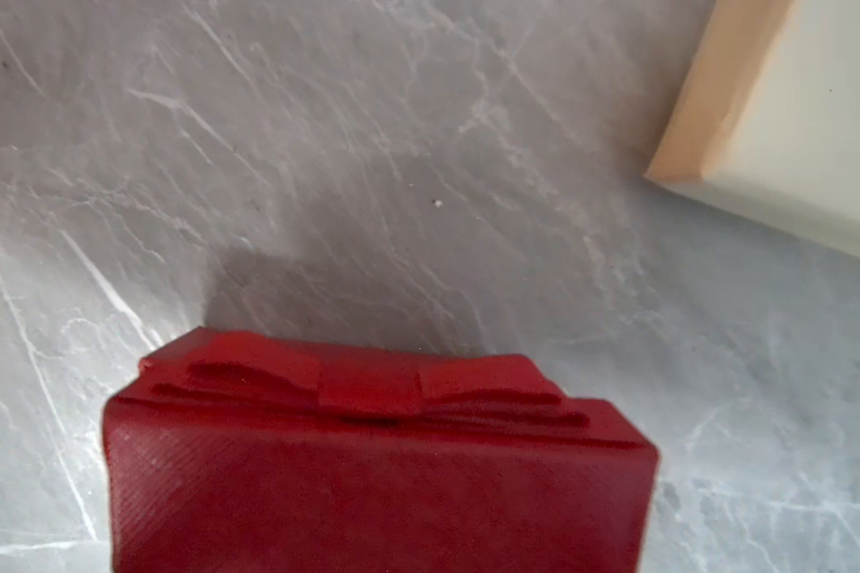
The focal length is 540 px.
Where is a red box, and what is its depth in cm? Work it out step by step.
Location: (377, 520)
Edge pixels: (115, 564), (636, 564)
Size in pixels = 636 - 115 = 521 px
True size: about 8.0 cm
Distance = focal length * true size / size in pixels = 540 * 8.0 / 521 = 8.3 cm
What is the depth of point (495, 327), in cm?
14.5
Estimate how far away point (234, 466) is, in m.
0.082
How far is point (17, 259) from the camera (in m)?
0.154
